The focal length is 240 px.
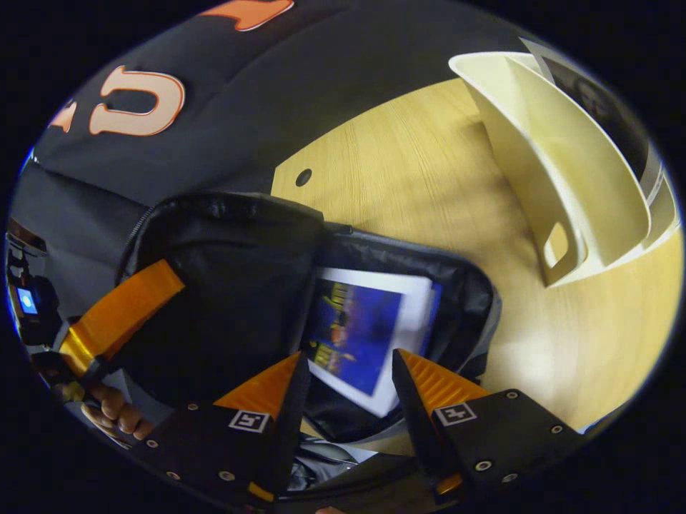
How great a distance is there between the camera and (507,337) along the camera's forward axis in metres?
0.196

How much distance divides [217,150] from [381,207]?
0.434 metres

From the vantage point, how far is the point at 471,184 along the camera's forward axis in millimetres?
273

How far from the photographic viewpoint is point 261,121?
0.423 m

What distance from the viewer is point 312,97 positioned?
1.337 feet

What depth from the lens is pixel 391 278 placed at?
26.5 centimetres

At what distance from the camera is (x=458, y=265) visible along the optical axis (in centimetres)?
23.9

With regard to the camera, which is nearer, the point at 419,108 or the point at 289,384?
the point at 289,384

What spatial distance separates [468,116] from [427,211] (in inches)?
9.44

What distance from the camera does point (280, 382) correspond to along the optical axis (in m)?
0.103

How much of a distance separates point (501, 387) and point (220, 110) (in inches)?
28.51

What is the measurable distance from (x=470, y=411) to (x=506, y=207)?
276 millimetres

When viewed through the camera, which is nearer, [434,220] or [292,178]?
[434,220]

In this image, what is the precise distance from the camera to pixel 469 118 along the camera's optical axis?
29.0cm

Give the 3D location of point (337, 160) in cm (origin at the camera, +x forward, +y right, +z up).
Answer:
(48.2, -1.2, 25.1)

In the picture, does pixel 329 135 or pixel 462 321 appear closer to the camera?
pixel 462 321

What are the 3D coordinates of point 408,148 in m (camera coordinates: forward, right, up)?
(0.362, 0.119, 0.225)

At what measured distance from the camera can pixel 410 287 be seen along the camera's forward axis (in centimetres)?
24.7

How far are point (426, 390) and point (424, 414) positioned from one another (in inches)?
0.85

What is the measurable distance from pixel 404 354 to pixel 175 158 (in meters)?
0.686

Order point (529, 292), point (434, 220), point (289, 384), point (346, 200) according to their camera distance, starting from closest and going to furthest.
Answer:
point (289, 384) < point (529, 292) < point (434, 220) < point (346, 200)

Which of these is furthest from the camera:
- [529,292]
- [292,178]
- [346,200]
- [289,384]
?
[292,178]

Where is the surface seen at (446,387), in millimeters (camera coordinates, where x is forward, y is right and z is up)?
(89, 52, -74)
